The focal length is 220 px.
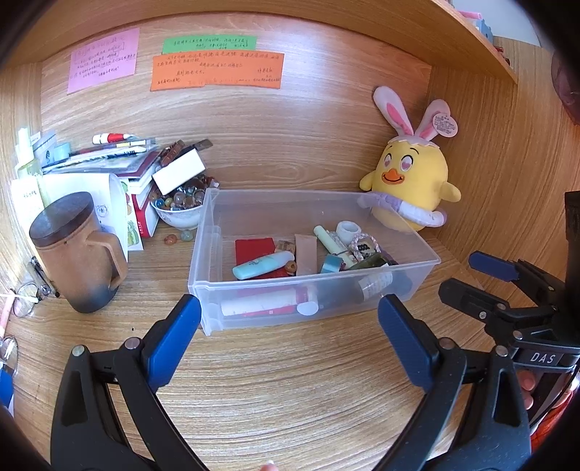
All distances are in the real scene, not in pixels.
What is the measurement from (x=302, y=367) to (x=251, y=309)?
74 millimetres

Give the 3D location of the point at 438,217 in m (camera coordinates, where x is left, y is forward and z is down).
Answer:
(-0.240, 0.301, -0.027)

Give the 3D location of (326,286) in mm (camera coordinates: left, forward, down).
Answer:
(-31, 184, 44)

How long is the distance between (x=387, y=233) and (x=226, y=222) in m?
0.236

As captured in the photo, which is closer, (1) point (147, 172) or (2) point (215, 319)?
(2) point (215, 319)

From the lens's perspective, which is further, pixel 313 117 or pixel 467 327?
pixel 313 117

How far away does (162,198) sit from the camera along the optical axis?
277 millimetres

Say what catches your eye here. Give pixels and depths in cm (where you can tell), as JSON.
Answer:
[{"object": "red card", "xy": [253, 248], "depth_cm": 29.5}, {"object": "yellow chick plush", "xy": [413, 178], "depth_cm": 31.2}, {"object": "clear plastic bin", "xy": [206, 232]}, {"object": "tape roll", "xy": [329, 264], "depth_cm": 24.1}, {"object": "brown lidded mug", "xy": [80, 253]}]

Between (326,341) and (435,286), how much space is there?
0.665 ft

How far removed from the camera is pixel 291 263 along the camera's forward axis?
246 millimetres

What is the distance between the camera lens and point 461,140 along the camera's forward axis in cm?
29.7

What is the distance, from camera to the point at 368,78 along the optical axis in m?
0.317

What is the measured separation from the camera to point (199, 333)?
0.192 m

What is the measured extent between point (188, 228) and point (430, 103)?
0.528 m

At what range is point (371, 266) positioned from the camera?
23.2 cm

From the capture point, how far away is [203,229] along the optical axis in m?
0.209

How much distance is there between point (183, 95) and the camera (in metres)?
0.267

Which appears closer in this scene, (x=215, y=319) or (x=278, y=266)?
(x=215, y=319)
